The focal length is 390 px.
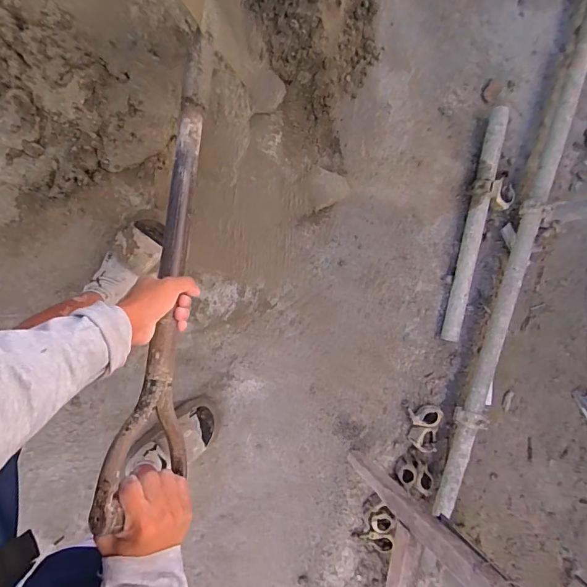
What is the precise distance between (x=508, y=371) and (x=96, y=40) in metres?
1.43

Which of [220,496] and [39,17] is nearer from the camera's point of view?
[39,17]

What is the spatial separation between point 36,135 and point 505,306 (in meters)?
1.27

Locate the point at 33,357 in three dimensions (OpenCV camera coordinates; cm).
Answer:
(-22.4, 5.5, 33.8)

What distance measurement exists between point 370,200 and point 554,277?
629 millimetres

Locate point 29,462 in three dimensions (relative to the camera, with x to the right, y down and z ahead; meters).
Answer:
(-0.674, 0.432, 1.000)

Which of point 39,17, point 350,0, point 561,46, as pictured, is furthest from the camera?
point 561,46

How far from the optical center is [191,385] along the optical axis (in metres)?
1.05

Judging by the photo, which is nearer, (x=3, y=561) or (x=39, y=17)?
(x=3, y=561)

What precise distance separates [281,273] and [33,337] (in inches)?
29.46

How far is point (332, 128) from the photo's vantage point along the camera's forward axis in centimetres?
107.8

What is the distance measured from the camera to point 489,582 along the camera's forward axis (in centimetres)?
65.5

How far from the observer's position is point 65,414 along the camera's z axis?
101.8 cm

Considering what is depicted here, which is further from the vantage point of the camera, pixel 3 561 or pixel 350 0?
pixel 350 0

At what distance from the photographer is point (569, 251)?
47.94 inches

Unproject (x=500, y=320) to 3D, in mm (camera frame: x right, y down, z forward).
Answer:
(559, 73, 1055)

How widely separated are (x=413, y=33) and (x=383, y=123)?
0.906ft

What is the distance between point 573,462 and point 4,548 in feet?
4.66

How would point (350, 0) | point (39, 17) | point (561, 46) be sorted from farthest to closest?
point (561, 46), point (350, 0), point (39, 17)

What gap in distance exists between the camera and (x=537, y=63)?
1168 millimetres

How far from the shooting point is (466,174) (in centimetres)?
112.3

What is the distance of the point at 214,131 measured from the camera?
3.328 feet

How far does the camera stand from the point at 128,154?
0.99 meters
